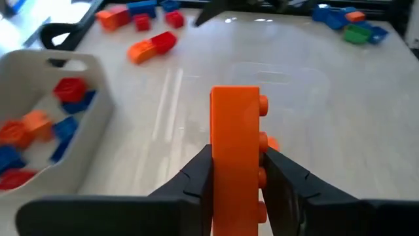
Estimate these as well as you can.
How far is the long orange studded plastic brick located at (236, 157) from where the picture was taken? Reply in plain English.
The scene depth at the long orange studded plastic brick located at (236, 157) is 3.4 inches.
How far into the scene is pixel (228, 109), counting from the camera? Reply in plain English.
The range from the camera to pixel (228, 109) is 3.4 inches.
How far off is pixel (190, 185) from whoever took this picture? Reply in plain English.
Pixel (190, 185) lies at roughly 2.6 inches from the camera.
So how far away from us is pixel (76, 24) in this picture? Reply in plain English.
The distance from the camera to pixel (76, 24) is 17.0 inches.
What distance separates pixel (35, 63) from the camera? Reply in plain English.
The distance between the lens and pixel (35, 63) is 12.1 inches.
